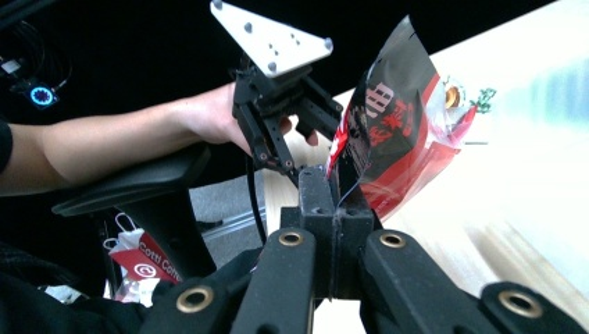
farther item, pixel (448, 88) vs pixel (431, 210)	pixel (448, 88)
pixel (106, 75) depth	101.0 cm
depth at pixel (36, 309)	27.3 cm
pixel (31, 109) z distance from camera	99.8 cm
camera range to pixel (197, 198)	148.3 cm
